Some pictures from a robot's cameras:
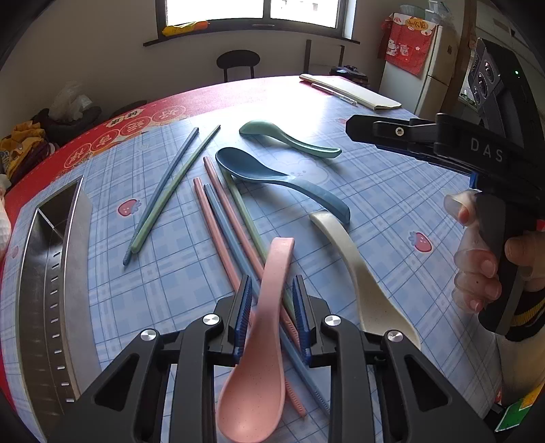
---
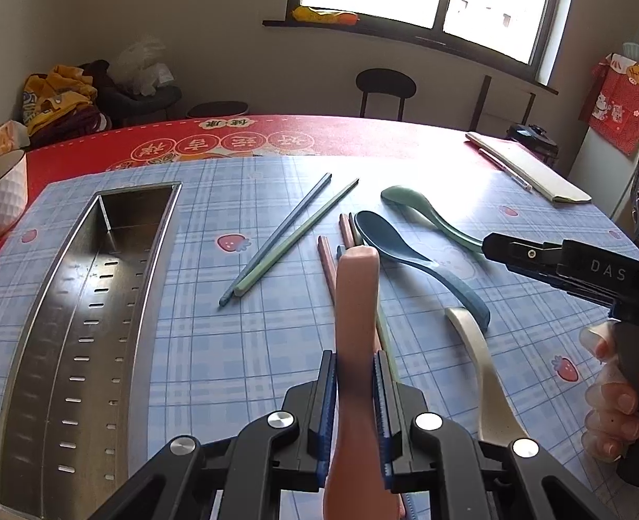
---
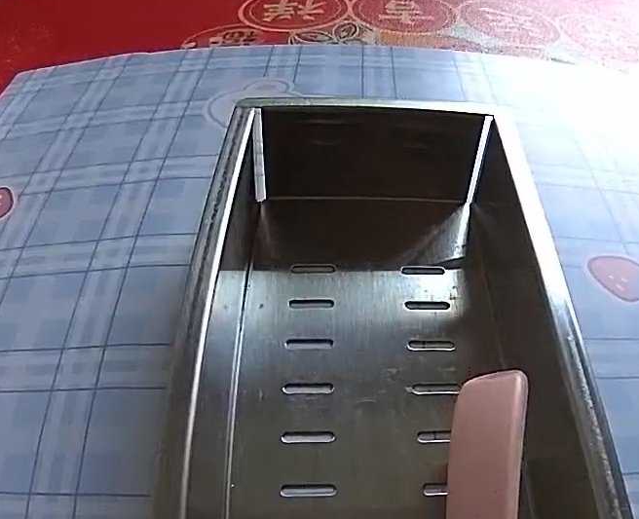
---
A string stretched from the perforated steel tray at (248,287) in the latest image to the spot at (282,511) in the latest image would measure 7.8 cm.
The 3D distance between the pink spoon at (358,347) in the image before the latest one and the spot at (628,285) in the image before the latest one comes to 14.1 cm.
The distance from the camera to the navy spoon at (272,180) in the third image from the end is 18.9 cm.
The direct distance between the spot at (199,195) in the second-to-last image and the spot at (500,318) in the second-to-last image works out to 32.2 cm.
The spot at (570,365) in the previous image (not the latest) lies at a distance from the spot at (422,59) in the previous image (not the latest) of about 137.3 cm.
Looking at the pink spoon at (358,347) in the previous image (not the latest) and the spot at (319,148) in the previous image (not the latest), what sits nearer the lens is the pink spoon at (358,347) in the previous image (not the latest).
